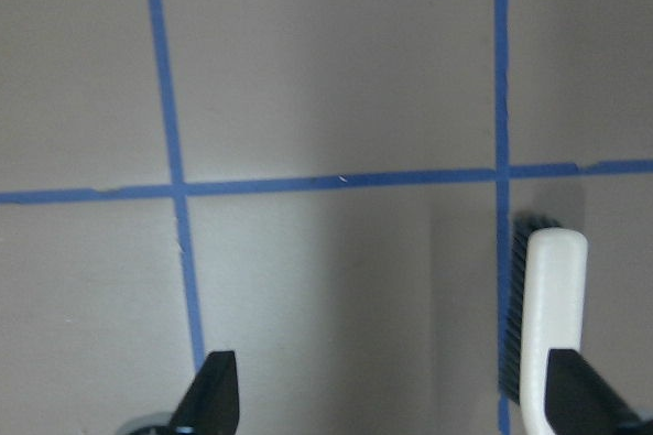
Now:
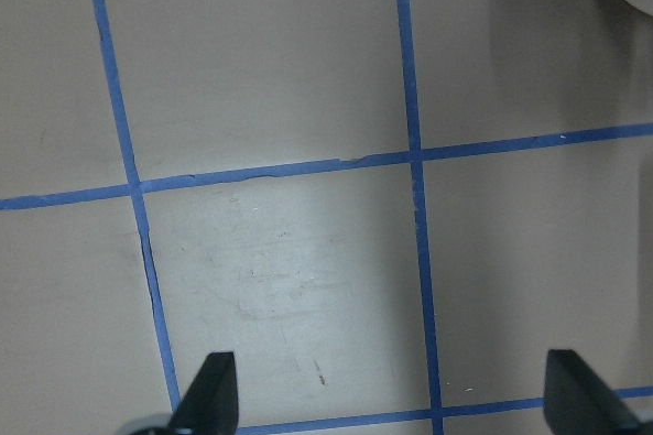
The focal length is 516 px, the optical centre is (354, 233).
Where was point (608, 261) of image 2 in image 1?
[397, 320]
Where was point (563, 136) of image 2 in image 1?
[343, 178]
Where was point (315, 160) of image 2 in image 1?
[65, 188]
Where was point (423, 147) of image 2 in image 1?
[186, 180]
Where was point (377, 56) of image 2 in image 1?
[132, 77]
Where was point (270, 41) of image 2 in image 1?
[13, 53]
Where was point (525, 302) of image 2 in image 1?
[305, 361]
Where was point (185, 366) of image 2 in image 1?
out of view
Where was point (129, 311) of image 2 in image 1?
out of view
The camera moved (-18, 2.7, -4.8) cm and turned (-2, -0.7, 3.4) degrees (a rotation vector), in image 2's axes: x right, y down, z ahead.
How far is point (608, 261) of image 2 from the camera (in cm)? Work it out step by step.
In image 1: (397, 320)
Lens distortion: small
Corrected for the turn = (397, 320) rotated by (2, 0.7, -3.4) degrees = (408, 299)
Parallax in x = 408 - 608 = -200 px
Pixels from centre = 408 - 354 = 54 px
Depth = (focal length × move right - pixels from centre × move ahead) / parallax = (516 × (-18) - 54 × (-4.8)) / (-200) = (-9288 - (-259.2)) / (-200) = -9028.8 / (-200) = 45.1 cm
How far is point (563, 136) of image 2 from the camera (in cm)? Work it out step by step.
In image 1: (343, 178)
Lens distortion: small
Corrected for the turn = (343, 178) rotated by (2, 0.7, -3.4) degrees = (345, 160)
Parallax in x = 345 - 563 = -218 px
Pixels from centre = 345 - 354 = -9 px
Depth = (focal length × move right - pixels from centre × move ahead) / parallax = (516 × (-18) - (-9) × (-4.8)) / (-218) = (-9288 - 43.2) / (-218) = -9331.2 / (-218) = 42.8 cm
